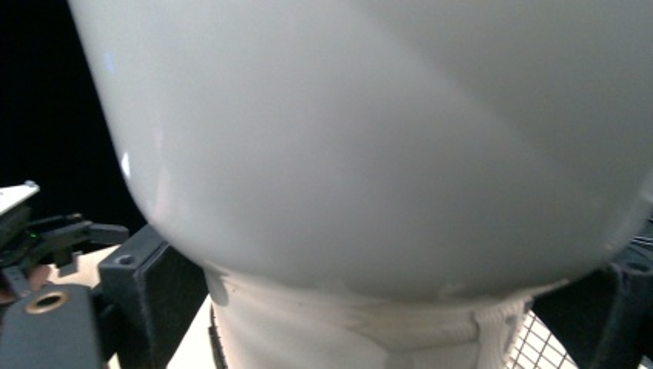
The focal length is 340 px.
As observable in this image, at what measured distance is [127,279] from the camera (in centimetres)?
6.2

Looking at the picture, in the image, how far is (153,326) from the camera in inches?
2.59

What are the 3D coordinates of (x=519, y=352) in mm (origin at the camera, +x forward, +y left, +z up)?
(364, -213, -185)

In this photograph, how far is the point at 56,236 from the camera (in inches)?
14.16

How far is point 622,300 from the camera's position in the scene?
0.059 metres

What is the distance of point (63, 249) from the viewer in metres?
0.374

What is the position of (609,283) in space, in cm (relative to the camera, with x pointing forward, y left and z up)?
(6.1, -5.2, -1.8)

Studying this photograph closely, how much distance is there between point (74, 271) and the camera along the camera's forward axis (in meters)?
0.448

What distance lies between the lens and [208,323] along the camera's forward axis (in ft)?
1.282

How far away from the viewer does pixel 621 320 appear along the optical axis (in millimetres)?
61

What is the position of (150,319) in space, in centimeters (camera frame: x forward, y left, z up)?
(6.5, 3.4, -2.6)

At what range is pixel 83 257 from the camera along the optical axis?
479 millimetres
